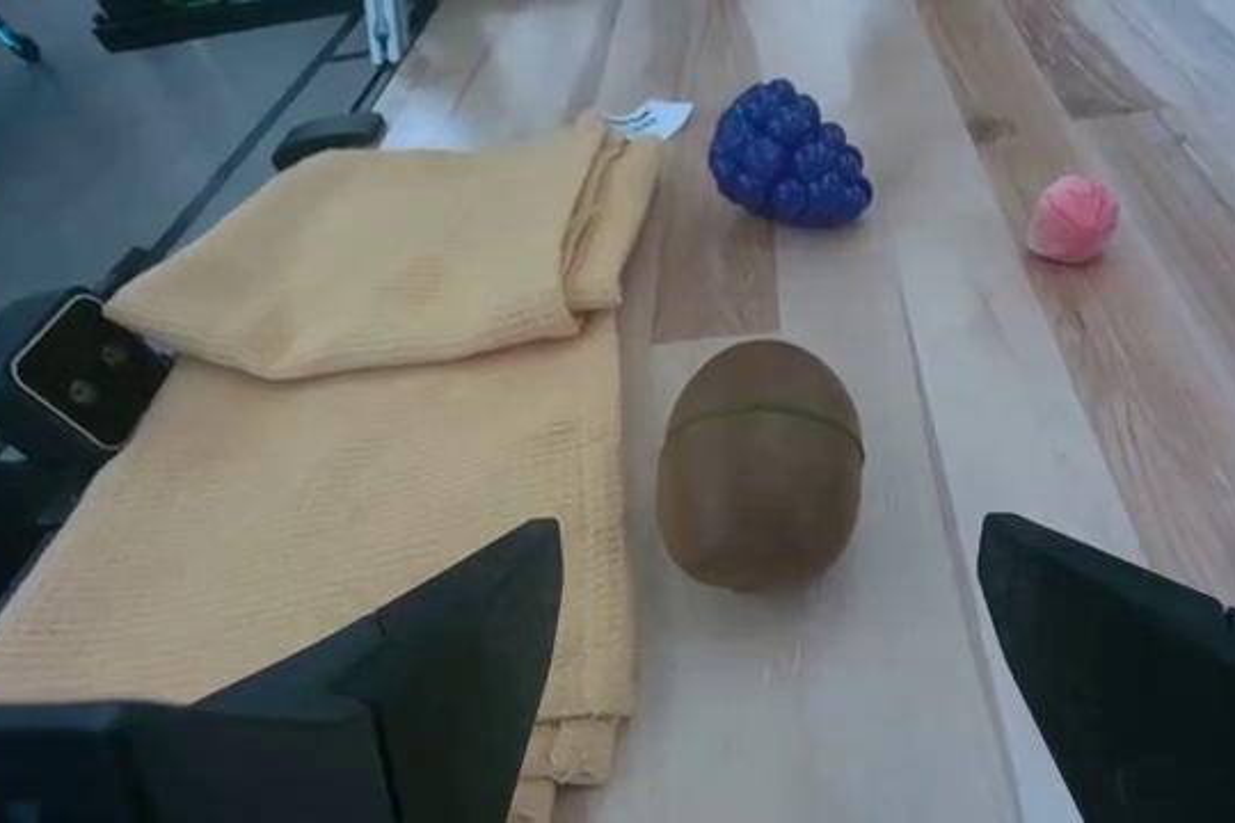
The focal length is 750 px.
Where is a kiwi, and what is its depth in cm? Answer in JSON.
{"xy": [760, 465], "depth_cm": 17.0}
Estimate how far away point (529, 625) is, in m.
0.090
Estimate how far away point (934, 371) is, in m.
0.236
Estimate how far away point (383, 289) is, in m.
0.279
